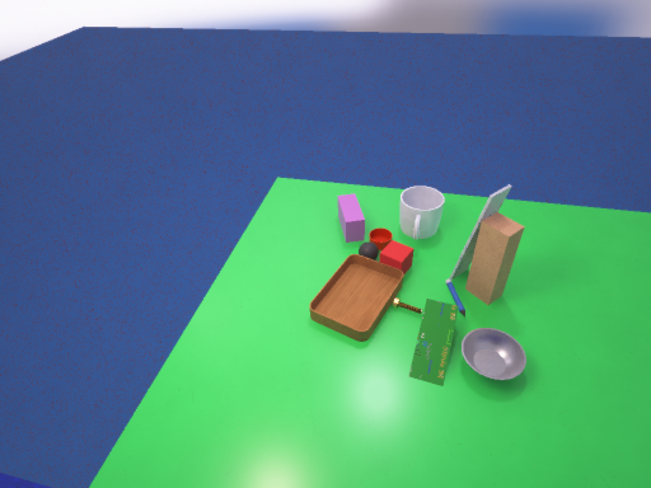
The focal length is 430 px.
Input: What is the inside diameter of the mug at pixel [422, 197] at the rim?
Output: 9 cm.
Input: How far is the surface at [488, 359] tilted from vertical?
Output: 90°.
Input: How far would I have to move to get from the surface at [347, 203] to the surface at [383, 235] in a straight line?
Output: 11 cm.
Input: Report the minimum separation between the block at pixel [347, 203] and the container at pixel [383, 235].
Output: 1 cm.
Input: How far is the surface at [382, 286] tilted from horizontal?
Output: 0°.
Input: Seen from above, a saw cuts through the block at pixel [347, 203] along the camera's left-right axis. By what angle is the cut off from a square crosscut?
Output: 7°.
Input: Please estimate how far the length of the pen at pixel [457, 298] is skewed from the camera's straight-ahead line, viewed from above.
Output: 5°.
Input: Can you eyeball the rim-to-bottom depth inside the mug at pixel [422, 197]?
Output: 8 cm.
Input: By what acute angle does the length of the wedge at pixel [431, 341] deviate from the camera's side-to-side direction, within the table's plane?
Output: 70°.
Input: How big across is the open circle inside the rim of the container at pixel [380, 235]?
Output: 5 cm.
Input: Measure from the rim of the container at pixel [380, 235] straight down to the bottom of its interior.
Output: 2 cm.
